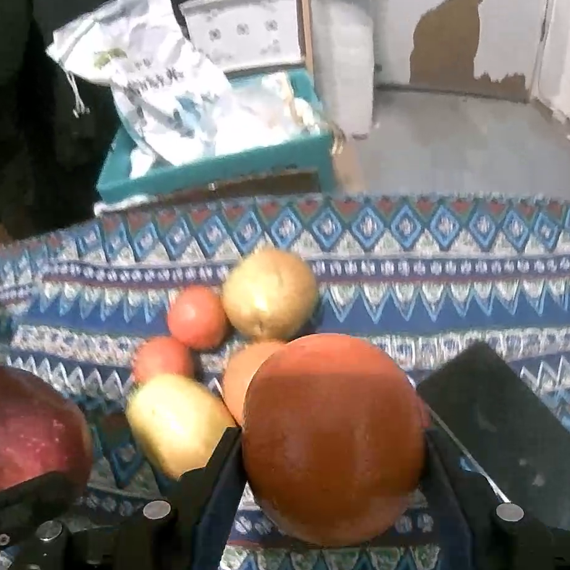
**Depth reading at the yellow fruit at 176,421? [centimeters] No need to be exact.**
19 centimetres

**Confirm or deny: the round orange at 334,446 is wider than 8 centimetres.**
No

